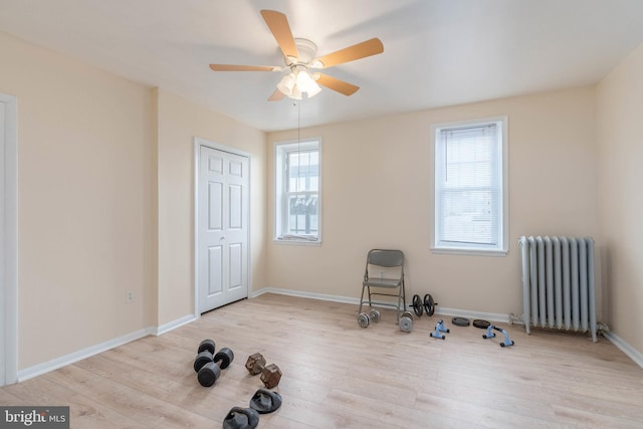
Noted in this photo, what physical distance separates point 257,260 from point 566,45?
429 cm

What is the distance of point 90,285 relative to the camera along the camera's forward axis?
2641mm

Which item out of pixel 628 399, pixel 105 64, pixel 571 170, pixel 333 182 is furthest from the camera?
pixel 333 182

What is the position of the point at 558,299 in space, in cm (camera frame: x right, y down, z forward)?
(237, 85, 293)

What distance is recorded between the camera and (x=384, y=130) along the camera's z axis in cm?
396

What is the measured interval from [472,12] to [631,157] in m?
1.96

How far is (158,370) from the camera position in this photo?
2.36m

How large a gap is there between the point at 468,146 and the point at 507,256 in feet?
4.60

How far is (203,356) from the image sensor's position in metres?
2.28

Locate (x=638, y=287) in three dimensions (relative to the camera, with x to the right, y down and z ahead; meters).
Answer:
(2.67, 0.62, 2.46)

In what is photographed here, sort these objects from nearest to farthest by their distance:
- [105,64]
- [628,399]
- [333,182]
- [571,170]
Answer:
[628,399], [105,64], [571,170], [333,182]

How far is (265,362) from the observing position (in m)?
2.32

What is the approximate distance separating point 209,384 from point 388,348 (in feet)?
5.16

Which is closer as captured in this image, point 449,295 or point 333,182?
point 449,295

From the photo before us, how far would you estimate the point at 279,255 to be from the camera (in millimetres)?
4715

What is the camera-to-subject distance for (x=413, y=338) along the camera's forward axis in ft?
9.74

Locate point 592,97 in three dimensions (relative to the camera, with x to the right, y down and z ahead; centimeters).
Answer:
(283, -122, 305)

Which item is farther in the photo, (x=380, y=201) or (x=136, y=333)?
(x=380, y=201)

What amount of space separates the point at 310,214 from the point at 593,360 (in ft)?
11.5

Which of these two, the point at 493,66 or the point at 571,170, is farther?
the point at 571,170

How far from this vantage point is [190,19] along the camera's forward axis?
79.3 inches

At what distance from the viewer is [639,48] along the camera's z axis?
233cm

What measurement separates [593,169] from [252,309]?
4.24 meters
